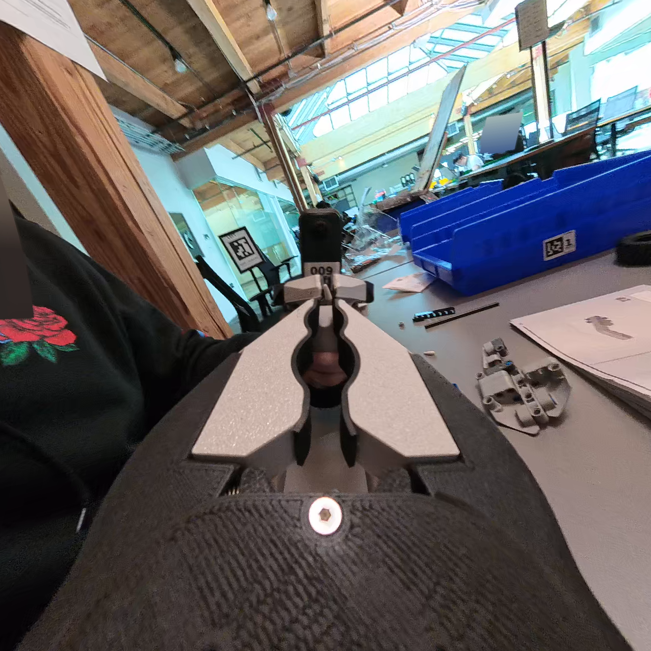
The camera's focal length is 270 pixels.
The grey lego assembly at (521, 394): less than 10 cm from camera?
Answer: No
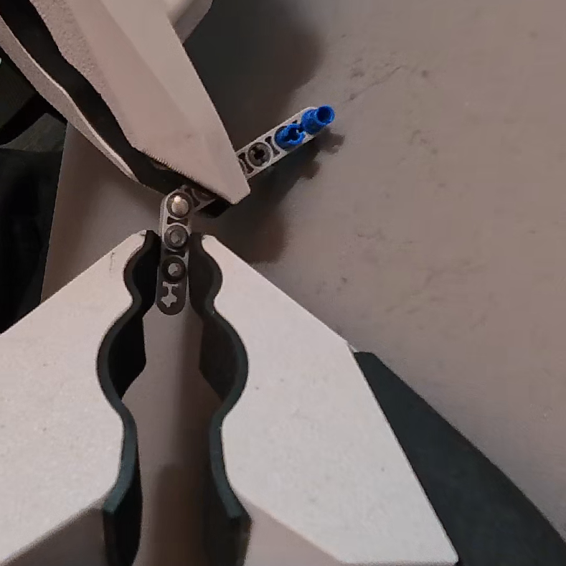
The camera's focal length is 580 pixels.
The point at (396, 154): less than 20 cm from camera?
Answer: Yes
